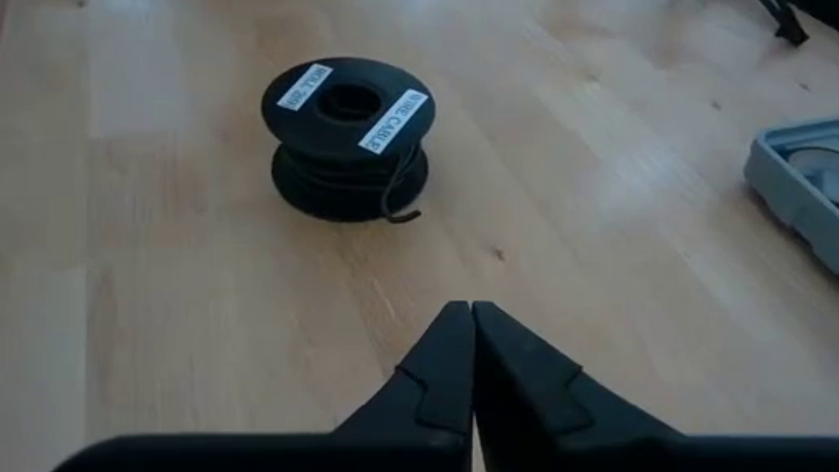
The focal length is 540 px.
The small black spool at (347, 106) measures 52 millimetres across.
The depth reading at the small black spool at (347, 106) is 215 millimetres.
